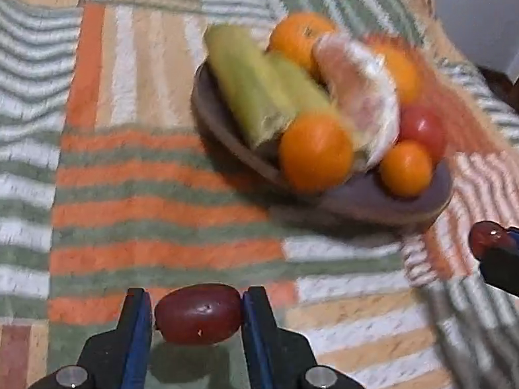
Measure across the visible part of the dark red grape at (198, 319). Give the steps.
Physical size ≈ 1.9 cm
Opposite edges: (195, 285), (201, 345)
Size in the image = √((201 − 195)² + (345 − 285)²) = 60 px
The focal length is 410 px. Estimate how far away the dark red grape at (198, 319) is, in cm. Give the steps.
Distance = focal length × physical size / size in the image = 410 × 1.9 / 60 = 13.0 cm
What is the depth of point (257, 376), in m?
0.087
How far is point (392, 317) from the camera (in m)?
0.188
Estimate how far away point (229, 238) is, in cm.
20.6
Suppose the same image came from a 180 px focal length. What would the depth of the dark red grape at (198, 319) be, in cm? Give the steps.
Distance = focal length × physical size / size in the image = 180 × 1.9 / 60 = 5.7 cm
